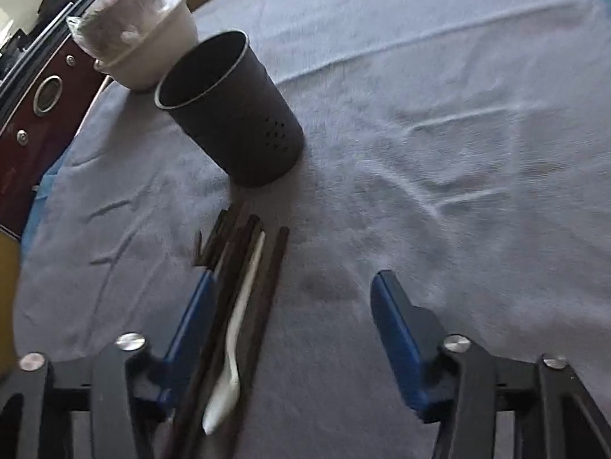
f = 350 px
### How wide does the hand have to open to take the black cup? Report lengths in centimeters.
7.1 centimeters

